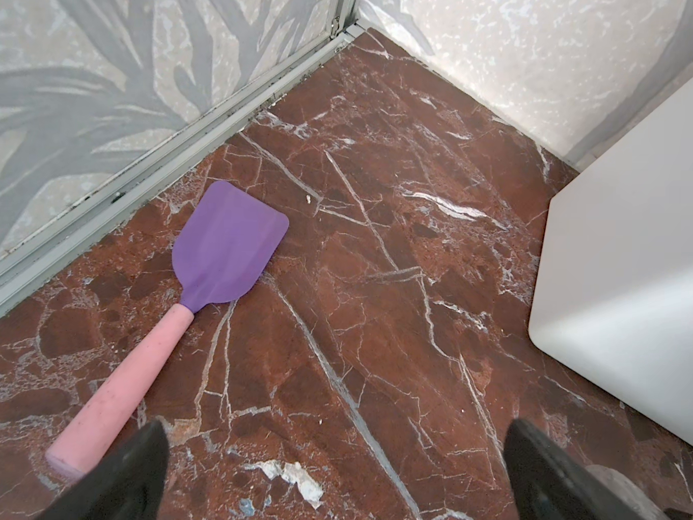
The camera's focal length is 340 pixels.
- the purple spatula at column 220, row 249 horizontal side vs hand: left
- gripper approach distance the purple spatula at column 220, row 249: 0.18 metres
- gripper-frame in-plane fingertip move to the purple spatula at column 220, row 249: 0.09 metres left / 0.04 metres down
